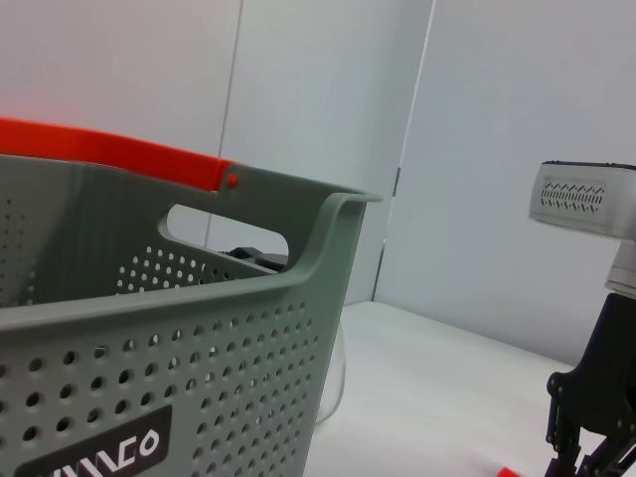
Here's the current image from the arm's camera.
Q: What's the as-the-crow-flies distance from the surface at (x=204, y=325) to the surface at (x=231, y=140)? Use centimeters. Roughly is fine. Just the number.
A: 40
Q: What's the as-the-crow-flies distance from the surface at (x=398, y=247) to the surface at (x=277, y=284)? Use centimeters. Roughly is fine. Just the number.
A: 70
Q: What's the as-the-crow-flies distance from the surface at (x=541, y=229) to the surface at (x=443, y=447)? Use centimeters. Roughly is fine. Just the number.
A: 43
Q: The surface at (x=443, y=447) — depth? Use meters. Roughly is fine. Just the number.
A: 0.49
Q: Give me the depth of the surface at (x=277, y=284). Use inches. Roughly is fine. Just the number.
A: 10
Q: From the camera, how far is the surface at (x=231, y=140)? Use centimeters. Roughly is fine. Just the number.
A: 59
